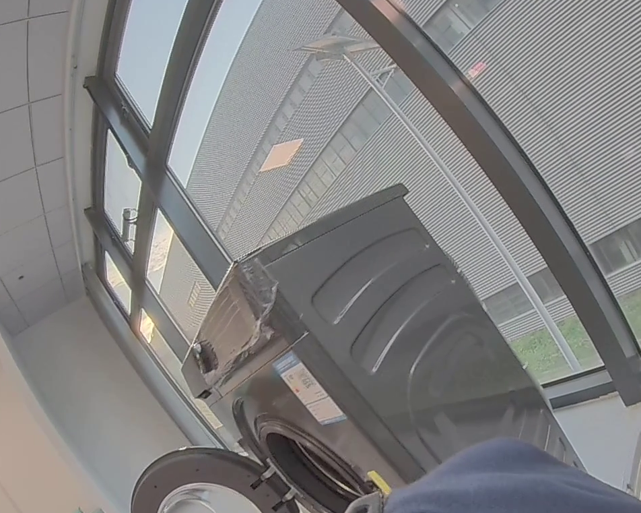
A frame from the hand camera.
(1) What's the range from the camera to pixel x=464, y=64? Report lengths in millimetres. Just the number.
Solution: 864
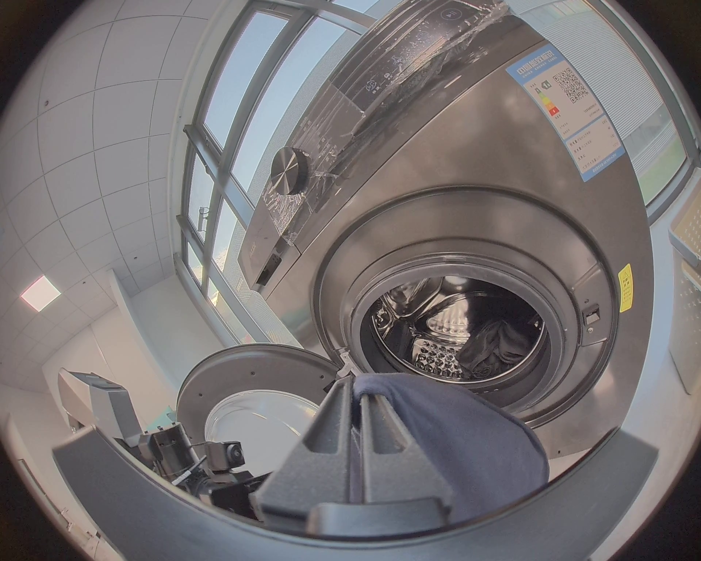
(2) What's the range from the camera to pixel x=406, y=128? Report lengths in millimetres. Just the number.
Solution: 135
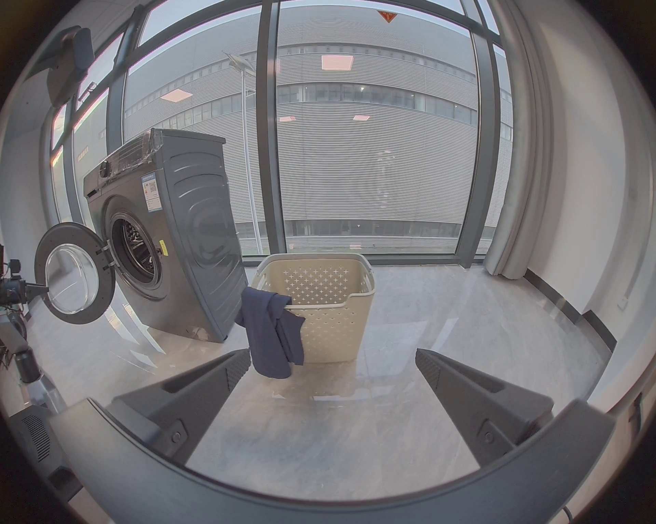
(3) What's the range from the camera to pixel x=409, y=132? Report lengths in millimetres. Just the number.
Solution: 944
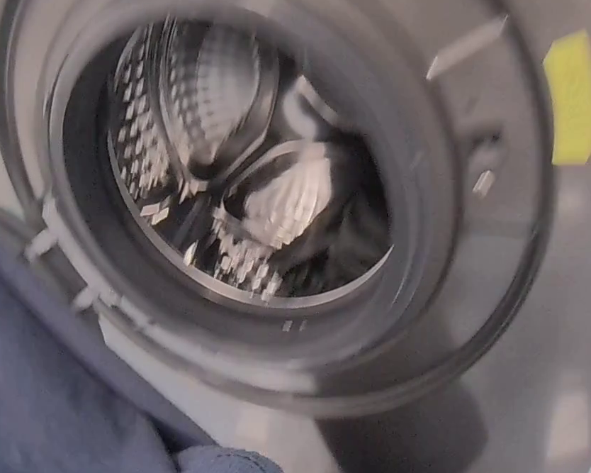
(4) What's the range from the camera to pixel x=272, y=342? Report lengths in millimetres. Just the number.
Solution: 352
